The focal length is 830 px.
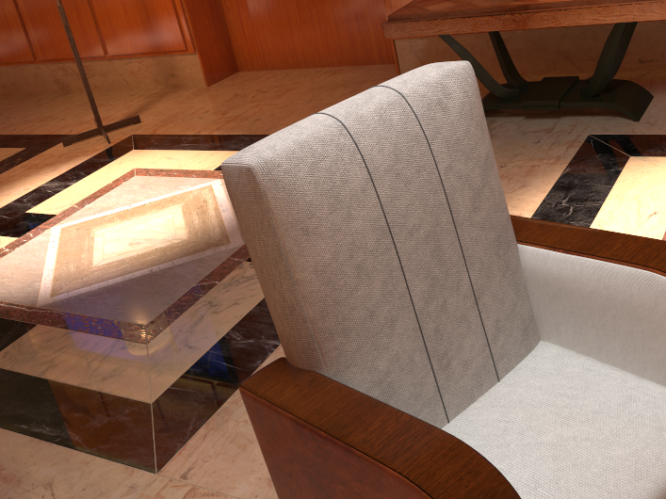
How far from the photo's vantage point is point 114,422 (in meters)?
2.47

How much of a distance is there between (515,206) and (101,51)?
4009 millimetres

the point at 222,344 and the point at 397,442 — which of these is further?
the point at 222,344

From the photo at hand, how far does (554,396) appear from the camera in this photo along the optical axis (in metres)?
1.55

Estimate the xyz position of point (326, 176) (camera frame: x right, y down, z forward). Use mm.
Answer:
(-11, -121, 1375)

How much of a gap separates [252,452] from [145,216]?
1.89m

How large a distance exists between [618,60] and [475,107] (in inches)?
99.2

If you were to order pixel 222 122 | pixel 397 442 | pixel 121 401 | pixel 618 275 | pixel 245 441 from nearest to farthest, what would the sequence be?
pixel 397 442 < pixel 618 275 < pixel 245 441 < pixel 121 401 < pixel 222 122

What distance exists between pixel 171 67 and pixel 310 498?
16.0 feet

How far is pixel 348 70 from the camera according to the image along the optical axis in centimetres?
540

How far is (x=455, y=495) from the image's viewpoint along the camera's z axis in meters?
1.12

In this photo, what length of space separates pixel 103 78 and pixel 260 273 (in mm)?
5284

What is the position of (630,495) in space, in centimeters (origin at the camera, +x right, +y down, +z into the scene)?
(47, 39, 135)

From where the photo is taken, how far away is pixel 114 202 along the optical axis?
13.4 feet

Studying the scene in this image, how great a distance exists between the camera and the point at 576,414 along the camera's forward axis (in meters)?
1.50

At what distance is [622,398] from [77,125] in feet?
15.6

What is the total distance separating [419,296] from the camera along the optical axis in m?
1.50

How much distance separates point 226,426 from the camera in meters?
2.34

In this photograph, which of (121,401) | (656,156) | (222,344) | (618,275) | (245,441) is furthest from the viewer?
(656,156)

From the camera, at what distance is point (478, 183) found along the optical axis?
5.17 ft

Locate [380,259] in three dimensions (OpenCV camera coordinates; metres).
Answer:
(0.08, 0.02, 1.44)

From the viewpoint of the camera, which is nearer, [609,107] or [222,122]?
[609,107]

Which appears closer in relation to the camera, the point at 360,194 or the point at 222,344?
the point at 360,194
